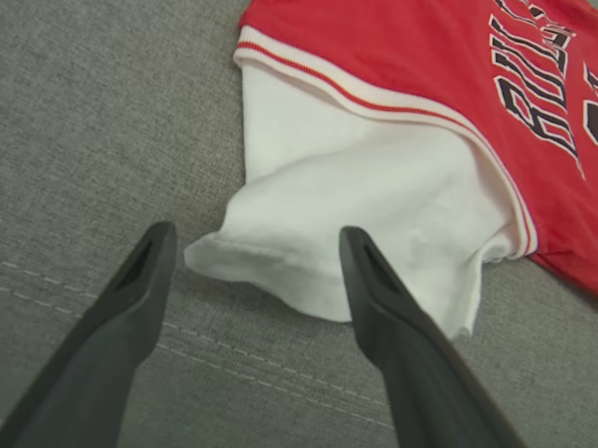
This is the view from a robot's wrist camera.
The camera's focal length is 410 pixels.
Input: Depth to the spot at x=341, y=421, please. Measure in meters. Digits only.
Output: 0.15
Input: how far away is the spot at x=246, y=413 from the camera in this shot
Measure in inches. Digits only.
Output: 5
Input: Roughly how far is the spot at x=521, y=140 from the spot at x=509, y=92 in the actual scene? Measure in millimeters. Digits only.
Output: 32
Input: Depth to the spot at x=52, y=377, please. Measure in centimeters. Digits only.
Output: 6
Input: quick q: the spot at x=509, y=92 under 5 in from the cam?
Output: no
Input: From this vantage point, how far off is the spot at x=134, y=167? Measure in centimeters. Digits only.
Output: 12
